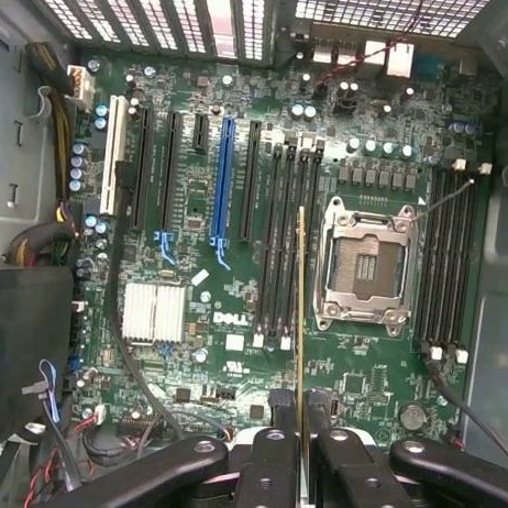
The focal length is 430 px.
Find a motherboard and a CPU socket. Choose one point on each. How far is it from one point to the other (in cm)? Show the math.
Motherboard: pixel (249, 159), depth: about 32.9 cm
CPU socket: pixel (363, 277), depth: about 33.7 cm
Gap across the image: about 12.6 cm
Depth gap = 33.7 - 32.9 = 0.8 cm
Distance = sqrt(gap across the image^2 + depth gap^2) = sqrt(12.6^2 + 0.8^2) = 12.6 cm
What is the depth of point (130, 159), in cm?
32.7
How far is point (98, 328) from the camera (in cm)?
33.3
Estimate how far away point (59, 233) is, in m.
0.270
